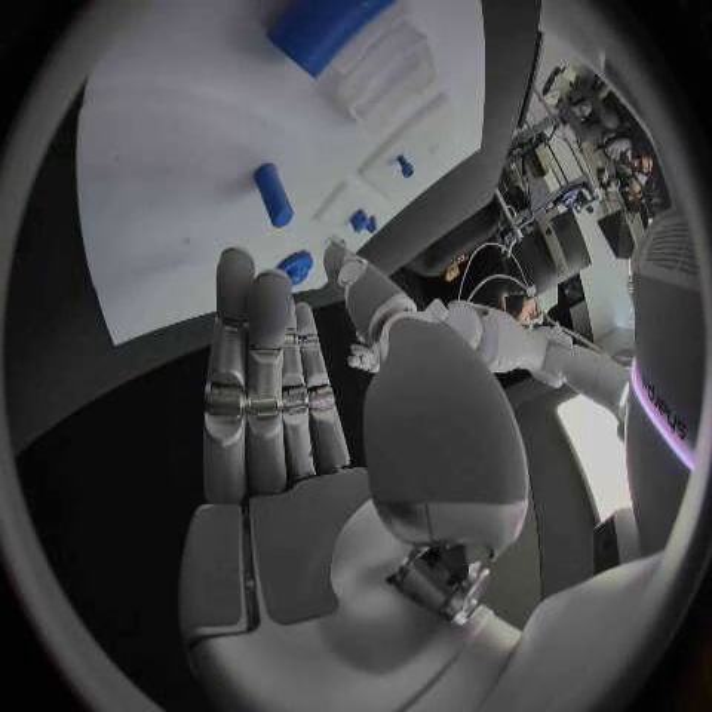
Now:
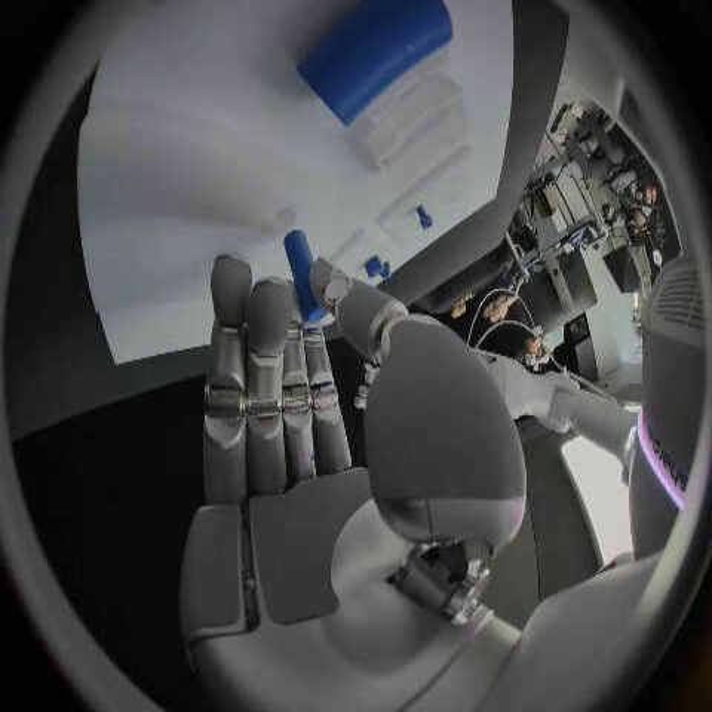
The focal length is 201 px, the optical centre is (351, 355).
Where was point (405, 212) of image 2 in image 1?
[386, 162]
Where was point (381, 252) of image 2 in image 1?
[366, 206]
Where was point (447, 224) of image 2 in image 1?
[432, 176]
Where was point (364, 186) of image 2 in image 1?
[342, 137]
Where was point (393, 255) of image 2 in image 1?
[379, 209]
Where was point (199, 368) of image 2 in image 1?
[195, 343]
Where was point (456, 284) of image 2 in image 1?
[447, 243]
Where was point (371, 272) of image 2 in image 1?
[357, 227]
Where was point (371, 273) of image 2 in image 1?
[357, 228]
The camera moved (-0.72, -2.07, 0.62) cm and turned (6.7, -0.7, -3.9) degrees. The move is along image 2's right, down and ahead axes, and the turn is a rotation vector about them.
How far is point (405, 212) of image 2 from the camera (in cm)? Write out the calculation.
Same point in image 1: (386, 162)
Lens distortion: too large to triangulate
Depth ≈ 19.7 cm
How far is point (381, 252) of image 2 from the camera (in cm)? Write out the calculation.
Same point in image 1: (366, 206)
Lens distortion: too large to triangulate
Depth ≈ 26.1 cm
